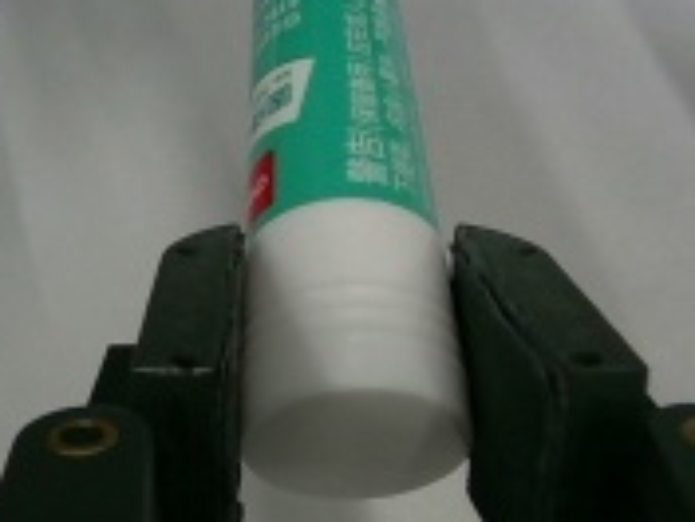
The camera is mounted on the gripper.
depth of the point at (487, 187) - 197 mm.
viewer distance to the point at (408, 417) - 79 mm.
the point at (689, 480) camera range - 64 mm.
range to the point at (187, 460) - 70 mm.
